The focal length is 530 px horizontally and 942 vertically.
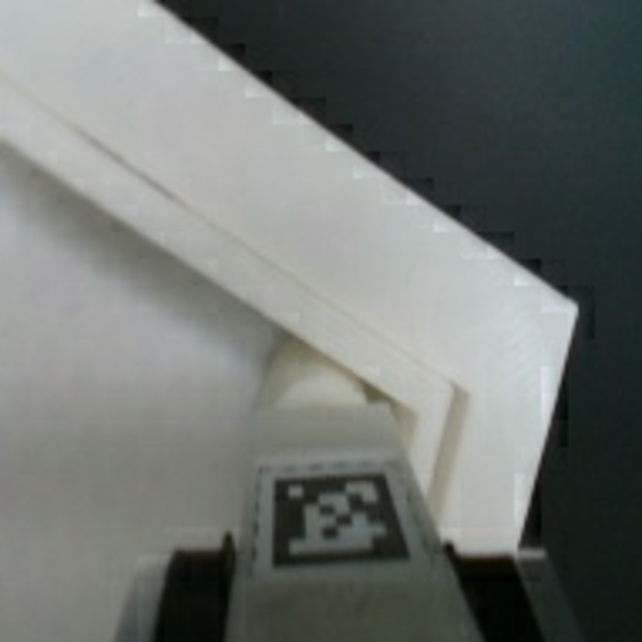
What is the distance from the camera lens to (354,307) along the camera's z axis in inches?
4.83

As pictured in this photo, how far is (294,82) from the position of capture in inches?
5.63

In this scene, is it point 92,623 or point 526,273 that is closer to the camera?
point 526,273

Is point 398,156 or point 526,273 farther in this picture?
point 398,156

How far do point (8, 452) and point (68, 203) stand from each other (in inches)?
1.75

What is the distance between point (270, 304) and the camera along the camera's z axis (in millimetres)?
121

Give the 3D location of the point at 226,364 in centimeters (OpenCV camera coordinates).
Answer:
(-2.7, 0.7, 15.0)

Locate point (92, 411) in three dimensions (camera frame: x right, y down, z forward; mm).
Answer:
(-65, 14, 149)

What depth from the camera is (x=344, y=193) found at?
11.9 centimetres

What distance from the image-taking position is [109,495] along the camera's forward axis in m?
0.152

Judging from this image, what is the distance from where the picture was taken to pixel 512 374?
0.418 feet

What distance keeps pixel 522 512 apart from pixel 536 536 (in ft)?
0.128

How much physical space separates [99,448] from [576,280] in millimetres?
140

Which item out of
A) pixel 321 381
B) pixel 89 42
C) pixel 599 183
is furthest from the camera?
pixel 599 183

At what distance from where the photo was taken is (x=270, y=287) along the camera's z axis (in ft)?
0.395

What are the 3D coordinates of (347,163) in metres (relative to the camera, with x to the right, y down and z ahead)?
(0.006, -0.020, 0.118)

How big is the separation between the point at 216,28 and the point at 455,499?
0.300 feet

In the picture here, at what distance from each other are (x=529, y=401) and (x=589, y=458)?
48mm

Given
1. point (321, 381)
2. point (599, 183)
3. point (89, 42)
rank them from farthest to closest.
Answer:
point (599, 183), point (321, 381), point (89, 42)

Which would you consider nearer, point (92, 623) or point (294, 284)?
point (294, 284)

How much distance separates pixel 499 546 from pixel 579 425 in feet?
0.153

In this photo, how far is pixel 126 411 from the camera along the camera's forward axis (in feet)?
0.491

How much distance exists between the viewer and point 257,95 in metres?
0.115
